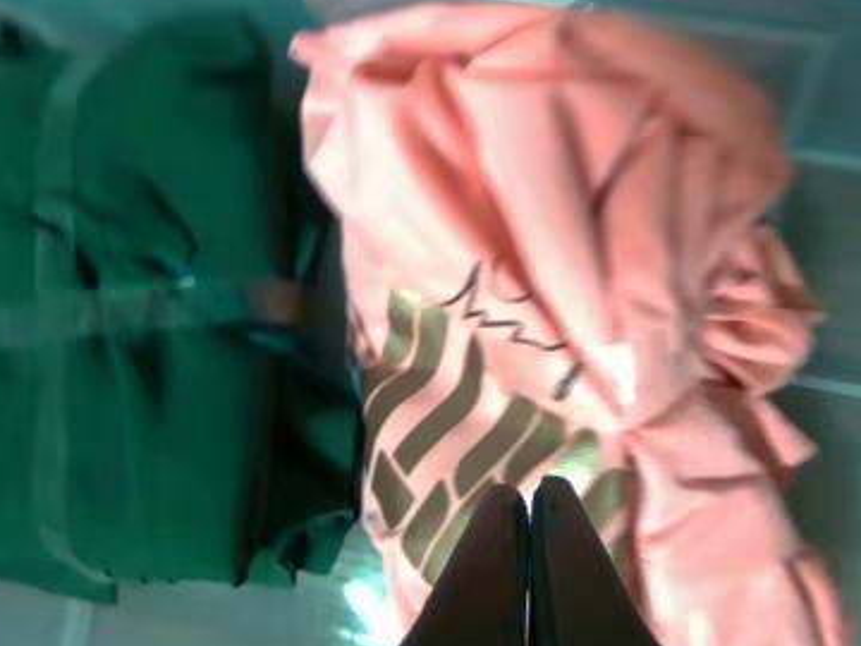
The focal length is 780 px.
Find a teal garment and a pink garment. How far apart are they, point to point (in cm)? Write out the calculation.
Teal garment: at (144, 455), depth ~ 20.4 cm
Pink garment: at (548, 166), depth ~ 16.5 cm
Gap in the image plane ~ 12.8 cm
Depth gap = 20.4 - 16.5 = 3.9 cm
Straight-line distance = sqrt(gap in the image plane**2 + depth gap**2) = sqrt(12.8**2 + 3.9**2) = 13.4 cm
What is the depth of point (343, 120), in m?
0.182
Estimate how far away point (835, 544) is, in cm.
23.6
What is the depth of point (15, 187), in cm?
22.5
